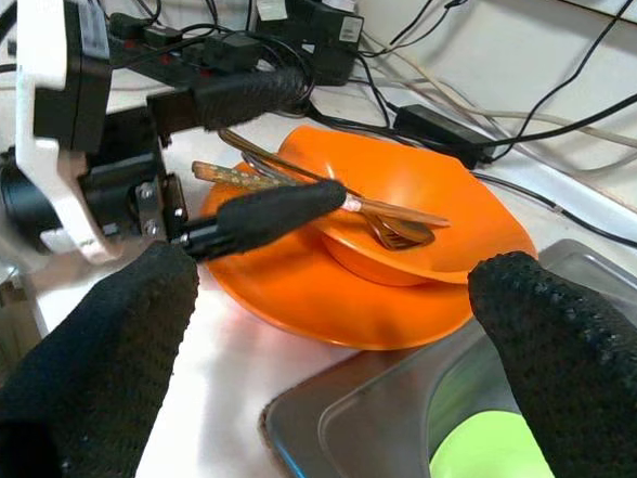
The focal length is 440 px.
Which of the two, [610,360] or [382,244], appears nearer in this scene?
[610,360]

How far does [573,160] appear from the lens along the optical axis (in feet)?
1.708

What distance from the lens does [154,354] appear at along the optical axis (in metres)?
0.077

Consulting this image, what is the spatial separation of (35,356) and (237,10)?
820 mm

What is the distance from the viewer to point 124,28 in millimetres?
548

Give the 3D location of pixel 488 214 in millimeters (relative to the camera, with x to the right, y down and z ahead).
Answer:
(135, -20, 346)

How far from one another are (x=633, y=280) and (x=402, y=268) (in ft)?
1.050

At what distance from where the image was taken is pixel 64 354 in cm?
6.2

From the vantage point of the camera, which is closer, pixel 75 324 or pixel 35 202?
pixel 75 324

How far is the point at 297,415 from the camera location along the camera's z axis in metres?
0.222

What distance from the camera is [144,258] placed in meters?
0.090

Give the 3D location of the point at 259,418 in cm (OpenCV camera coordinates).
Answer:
(-3.0, 9.2, 22.1)

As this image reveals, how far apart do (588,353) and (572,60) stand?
54.4 centimetres

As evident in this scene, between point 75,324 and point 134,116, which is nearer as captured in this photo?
point 75,324

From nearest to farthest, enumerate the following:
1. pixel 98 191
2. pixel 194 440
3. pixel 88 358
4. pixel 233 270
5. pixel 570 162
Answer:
pixel 88 358 → pixel 98 191 → pixel 194 440 → pixel 233 270 → pixel 570 162

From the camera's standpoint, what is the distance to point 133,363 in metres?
0.070

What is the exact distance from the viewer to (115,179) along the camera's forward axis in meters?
0.183

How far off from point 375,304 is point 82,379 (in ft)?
0.814

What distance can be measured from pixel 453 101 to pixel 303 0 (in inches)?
10.52

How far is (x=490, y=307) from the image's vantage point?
9.5 cm

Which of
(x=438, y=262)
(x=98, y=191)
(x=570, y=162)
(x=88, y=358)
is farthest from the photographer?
(x=570, y=162)

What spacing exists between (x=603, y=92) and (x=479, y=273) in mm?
497

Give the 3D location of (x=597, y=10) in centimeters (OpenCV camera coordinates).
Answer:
(29.3, -24.0, 45.2)
